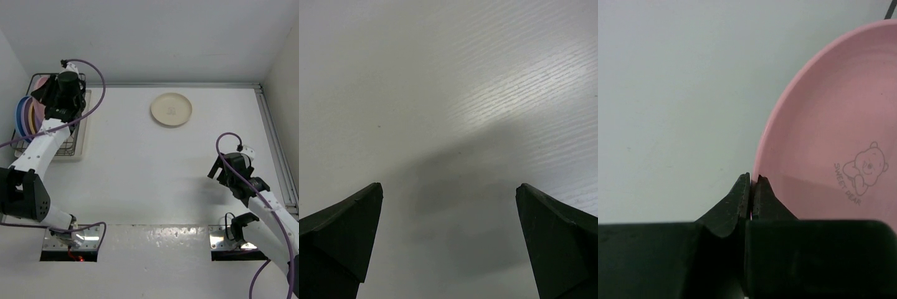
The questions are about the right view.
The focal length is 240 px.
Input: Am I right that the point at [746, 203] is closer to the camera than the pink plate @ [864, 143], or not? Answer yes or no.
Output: yes
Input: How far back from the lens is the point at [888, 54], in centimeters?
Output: 14.7 centimeters
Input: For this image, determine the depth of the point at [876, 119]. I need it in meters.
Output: 0.163 meters
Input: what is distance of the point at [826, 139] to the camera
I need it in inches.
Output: 6.2 inches
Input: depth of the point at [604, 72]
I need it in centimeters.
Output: 33.1 centimeters
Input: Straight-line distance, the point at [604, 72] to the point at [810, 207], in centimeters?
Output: 31.4 centimeters
